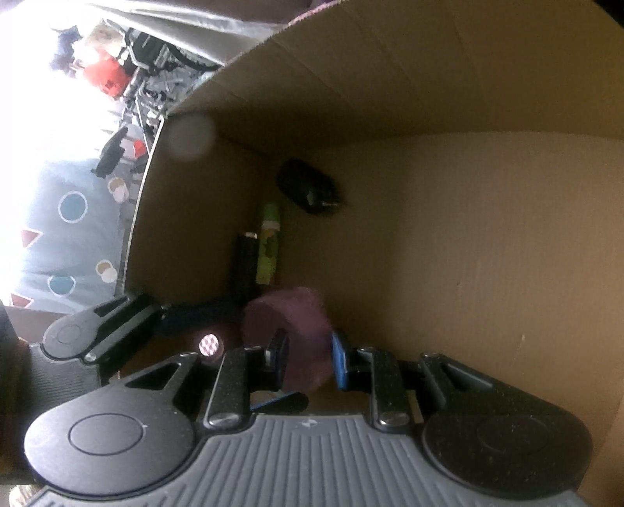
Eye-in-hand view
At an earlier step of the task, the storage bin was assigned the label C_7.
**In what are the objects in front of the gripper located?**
Inside a cardboard box.

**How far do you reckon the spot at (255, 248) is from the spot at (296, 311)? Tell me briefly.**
Best guess: 10.4cm.

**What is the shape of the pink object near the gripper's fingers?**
The pink object has a rounded shape.

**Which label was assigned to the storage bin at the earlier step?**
The storage bin was assigned the label C_7.

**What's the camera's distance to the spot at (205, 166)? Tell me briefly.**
It's 21.3cm away.

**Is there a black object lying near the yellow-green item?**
Yes, a black object lies near the yellow-green item.

